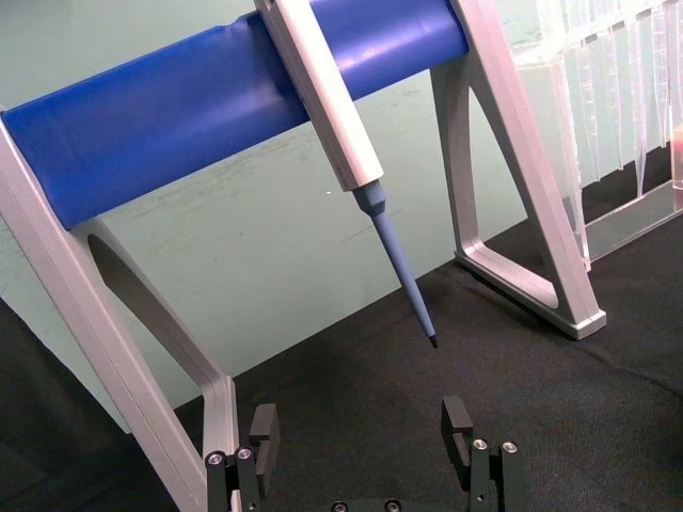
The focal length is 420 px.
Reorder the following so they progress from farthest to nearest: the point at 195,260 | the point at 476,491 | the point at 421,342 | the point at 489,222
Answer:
1. the point at 489,222
2. the point at 195,260
3. the point at 421,342
4. the point at 476,491

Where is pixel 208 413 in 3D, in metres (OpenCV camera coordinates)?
(-0.117, 0.142, 0.363)

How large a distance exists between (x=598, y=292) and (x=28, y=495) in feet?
1.654

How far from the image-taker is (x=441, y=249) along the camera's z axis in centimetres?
80.8

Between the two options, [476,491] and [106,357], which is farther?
[106,357]

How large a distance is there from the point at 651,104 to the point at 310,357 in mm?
436

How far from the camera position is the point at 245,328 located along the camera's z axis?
2.384ft

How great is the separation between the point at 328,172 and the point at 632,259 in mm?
453

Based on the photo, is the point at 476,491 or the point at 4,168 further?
the point at 4,168

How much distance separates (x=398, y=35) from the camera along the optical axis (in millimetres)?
246

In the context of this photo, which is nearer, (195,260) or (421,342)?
(421,342)

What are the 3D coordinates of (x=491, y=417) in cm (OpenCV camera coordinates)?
(9.6, 10.8, 27.0)

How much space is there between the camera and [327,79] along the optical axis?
0.713ft

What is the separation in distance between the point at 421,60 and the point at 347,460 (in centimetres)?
26.0

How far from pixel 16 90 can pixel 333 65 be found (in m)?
0.516

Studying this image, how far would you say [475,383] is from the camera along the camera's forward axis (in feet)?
0.979

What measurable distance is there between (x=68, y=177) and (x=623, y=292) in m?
0.380

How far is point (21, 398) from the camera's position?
54.6 cm

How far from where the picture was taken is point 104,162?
0.766ft

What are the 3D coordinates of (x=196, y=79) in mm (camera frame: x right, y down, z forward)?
(-82, -96, 235)

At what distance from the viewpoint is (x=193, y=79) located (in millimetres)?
235

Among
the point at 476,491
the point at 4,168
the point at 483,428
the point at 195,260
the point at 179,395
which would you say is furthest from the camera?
the point at 179,395

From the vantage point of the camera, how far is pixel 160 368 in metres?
0.691
